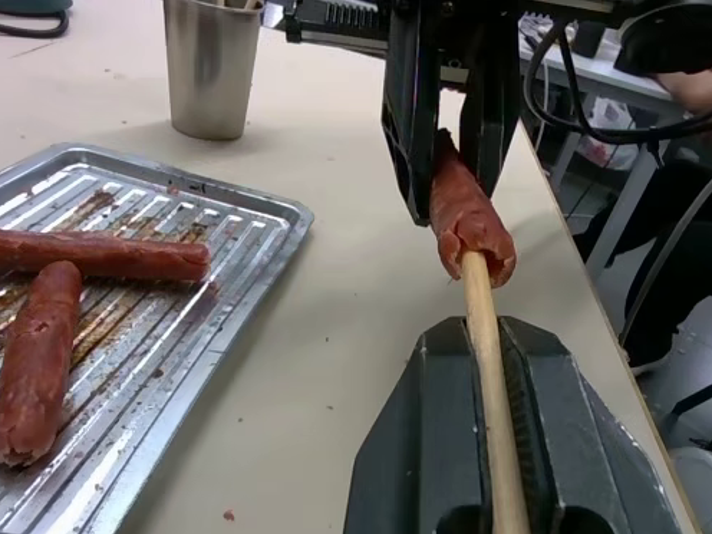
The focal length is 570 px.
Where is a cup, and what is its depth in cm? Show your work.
Pixel: (208, 58)
Edges: (167, 60), (253, 60)
Size in pixels = 253 − 167 = 86 px
Real size ≈ 5.4 cm
Distance from the camera = focal length × real size ÷ size in pixels = 570 × 5.4 ÷ 86 = 35.8 cm
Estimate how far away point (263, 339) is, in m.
0.235
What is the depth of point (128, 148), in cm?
34.9
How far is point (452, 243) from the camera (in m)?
0.133
